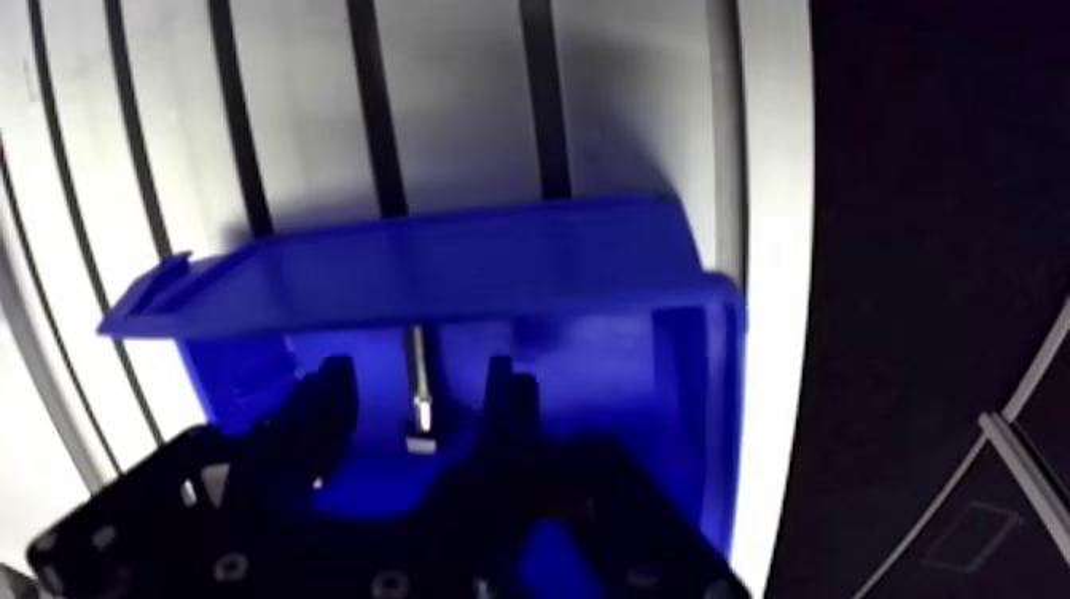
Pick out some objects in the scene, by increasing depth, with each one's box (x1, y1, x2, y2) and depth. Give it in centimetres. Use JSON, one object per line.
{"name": "blue plastic bin", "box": [100, 198, 745, 553], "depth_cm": 10.7}
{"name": "silver metal bolt", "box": [409, 327, 433, 433], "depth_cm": 19.3}

